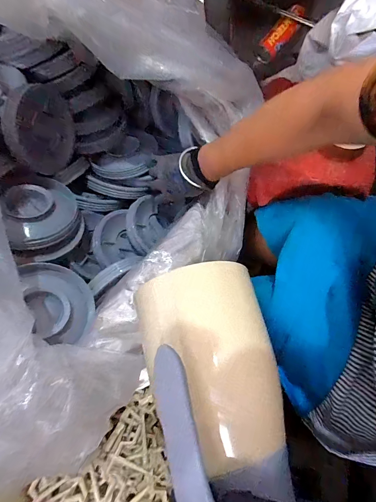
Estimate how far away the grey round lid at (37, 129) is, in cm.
50.0
